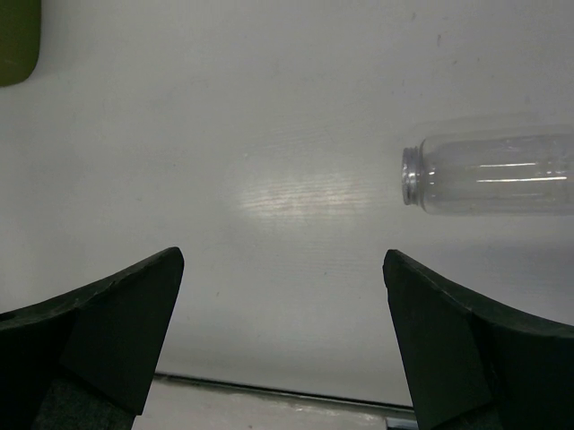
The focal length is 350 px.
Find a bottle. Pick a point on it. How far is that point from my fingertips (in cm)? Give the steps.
Where the fingertips would meet: pixel (281, 257), depth ≈ 14.9 cm
Bottle: pixel (477, 175), depth ≈ 33.1 cm
Ahead = object depth - fingertip depth = 33.1 - 14.9 = 18.2 cm
Right of the fingertips ≈ 17.8 cm
Down from the fingertips ≈ -5.4 cm
Distance = √(ahead² + right² + down²) = √(18.2² + 17.8² + (-5.4)²) = 26.0 cm
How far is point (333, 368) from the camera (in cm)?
38.7
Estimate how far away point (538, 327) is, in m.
0.069
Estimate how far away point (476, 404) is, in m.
0.073
